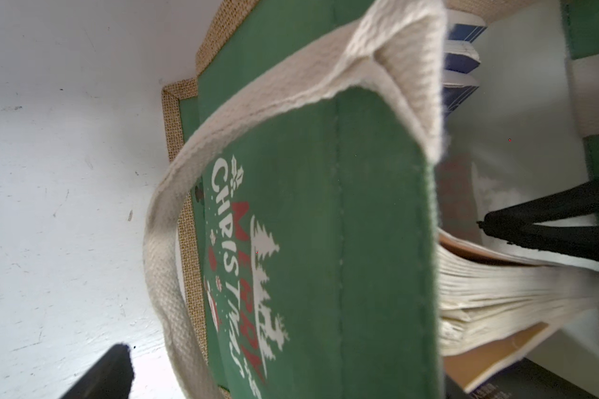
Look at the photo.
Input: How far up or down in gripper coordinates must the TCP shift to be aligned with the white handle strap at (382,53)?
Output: up: 3.1 in
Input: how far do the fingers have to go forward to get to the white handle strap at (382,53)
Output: 0.4 in
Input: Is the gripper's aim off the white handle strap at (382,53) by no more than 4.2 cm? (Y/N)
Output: N
